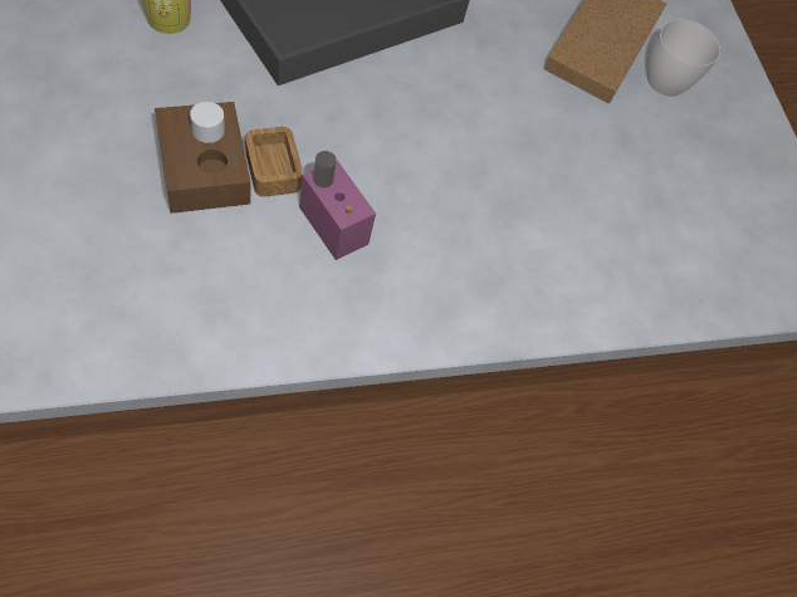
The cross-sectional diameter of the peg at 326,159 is 2.2 centimetres.
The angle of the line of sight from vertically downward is 30 degrees.
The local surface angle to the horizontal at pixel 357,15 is 0 degrees.
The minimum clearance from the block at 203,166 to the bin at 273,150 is 0.6 centimetres.
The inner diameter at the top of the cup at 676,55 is 8.0 centimetres.
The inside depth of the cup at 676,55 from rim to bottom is 7.1 centimetres.
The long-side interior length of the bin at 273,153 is 6.0 centimetres.
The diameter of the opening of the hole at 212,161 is 3.3 centimetres.
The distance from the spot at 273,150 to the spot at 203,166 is 9.0 centimetres.
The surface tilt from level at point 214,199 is 90 degrees.
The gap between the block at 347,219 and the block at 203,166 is 5.5 centimetres.
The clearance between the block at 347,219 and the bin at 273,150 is 1.9 centimetres.
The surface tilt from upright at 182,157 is 90 degrees.
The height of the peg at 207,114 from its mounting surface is 2.7 centimetres.
